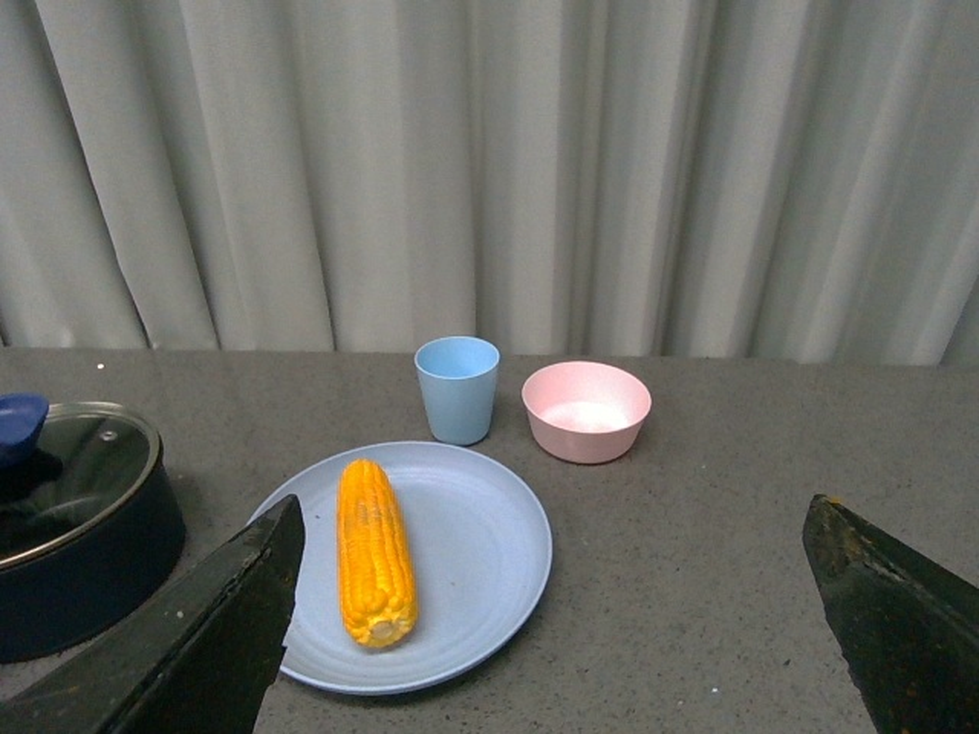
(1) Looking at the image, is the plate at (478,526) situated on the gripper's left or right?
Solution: Left.
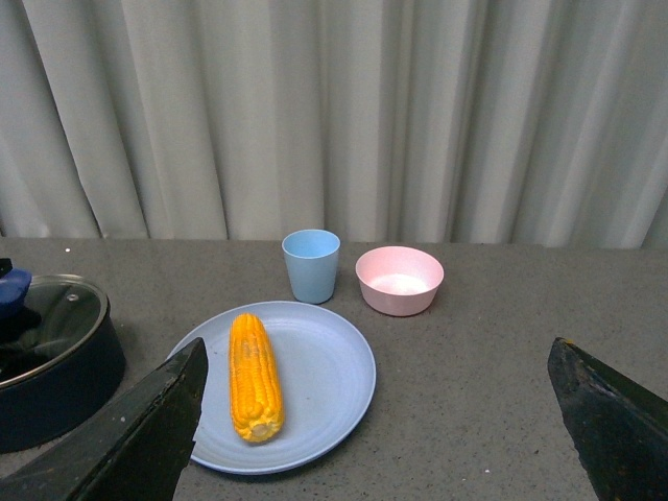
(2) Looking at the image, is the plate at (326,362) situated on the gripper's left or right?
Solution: Left.
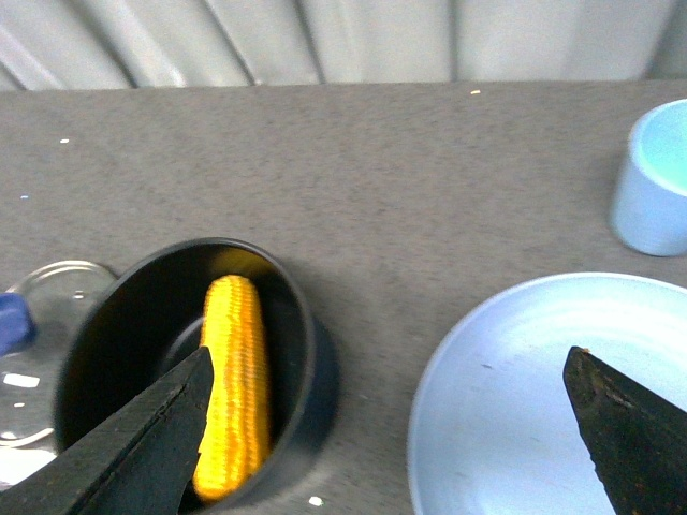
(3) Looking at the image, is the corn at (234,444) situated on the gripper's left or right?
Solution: Left.
